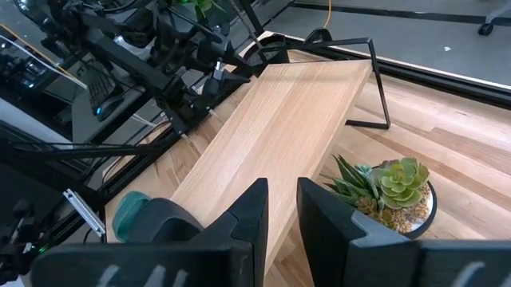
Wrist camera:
Operator: gap between jaw tips and the succulent at pixel (400, 176)? Give it in centimetres.
Robot: 26.2
